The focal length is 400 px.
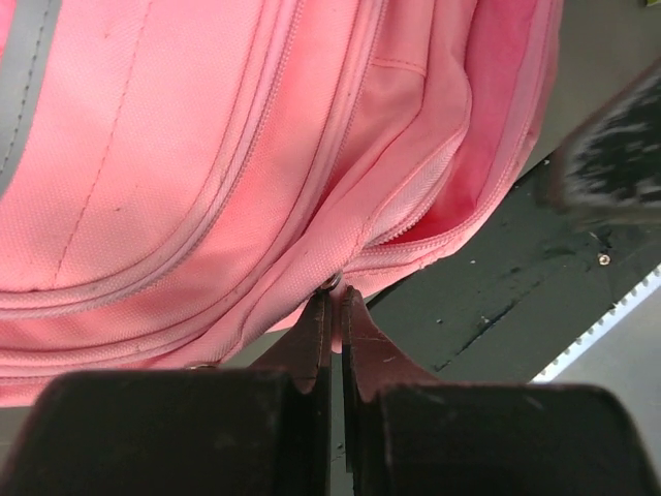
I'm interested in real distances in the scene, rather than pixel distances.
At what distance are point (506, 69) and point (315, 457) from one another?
0.146 meters

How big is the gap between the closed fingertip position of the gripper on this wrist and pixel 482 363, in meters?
0.153

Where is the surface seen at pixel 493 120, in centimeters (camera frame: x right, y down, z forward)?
(5.7, -4.6, 14.4)

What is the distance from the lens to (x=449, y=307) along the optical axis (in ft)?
0.815

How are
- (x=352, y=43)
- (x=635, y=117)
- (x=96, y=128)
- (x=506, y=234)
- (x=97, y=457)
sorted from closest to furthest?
(x=97, y=457) → (x=635, y=117) → (x=96, y=128) → (x=352, y=43) → (x=506, y=234)

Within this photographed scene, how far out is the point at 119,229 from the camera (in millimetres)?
125

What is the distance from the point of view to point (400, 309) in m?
0.242

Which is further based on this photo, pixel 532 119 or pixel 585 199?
pixel 532 119

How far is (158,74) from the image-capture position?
116mm

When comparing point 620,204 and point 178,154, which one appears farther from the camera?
point 178,154

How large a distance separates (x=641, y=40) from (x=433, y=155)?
8.69 inches

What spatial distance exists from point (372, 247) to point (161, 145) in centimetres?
7.3

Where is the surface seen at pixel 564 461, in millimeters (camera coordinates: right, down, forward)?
(17, 16, 30)

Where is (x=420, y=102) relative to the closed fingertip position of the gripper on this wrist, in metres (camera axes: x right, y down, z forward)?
(0.031, -0.074, 0.001)

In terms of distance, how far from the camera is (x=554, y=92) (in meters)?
0.243

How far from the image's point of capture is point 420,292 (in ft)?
0.799

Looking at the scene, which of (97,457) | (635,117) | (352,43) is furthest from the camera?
(352,43)

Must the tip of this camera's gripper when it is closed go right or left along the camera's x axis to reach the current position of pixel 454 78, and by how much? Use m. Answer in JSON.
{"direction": "right", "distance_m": 0.043}

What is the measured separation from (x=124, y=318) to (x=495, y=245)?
0.676ft

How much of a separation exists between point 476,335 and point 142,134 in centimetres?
21.9

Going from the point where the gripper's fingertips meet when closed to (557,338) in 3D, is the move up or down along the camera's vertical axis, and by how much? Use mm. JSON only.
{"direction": "down", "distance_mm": 41}

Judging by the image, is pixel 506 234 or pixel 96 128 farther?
pixel 506 234

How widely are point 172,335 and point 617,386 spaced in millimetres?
307

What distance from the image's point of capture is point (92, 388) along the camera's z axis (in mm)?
34

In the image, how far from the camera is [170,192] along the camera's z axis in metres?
0.127

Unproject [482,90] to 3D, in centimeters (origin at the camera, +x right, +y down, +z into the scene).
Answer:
(5.4, -5.8, 14.8)

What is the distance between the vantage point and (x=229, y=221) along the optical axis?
0.451 ft
